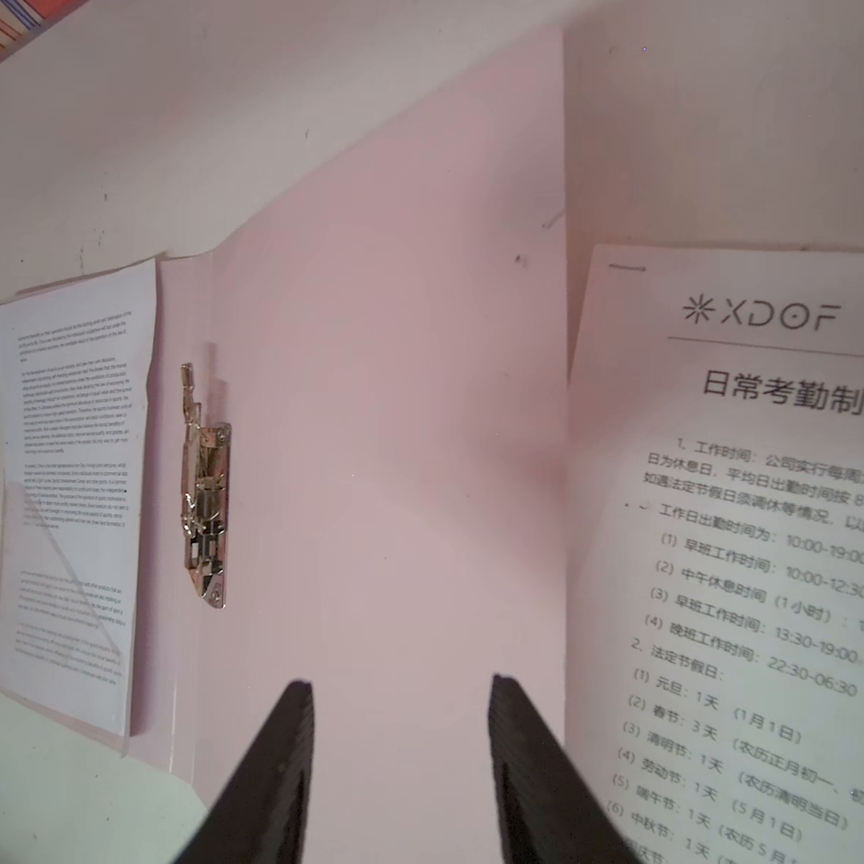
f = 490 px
> How much further along its pointing direction must the tool tip go to reach the level of the metal clip @ (207, 439)? Roughly is fine.
Around 8 in
> How far left or right of the fingertips is the metal clip @ (207, 439)? Roughly is fine.
Left by 4 in
